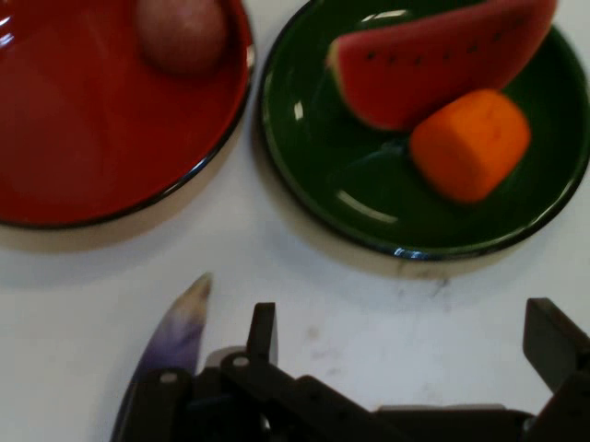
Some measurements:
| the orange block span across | 7.1 cm |
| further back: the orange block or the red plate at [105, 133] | the red plate |
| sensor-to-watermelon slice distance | 35.1 cm |
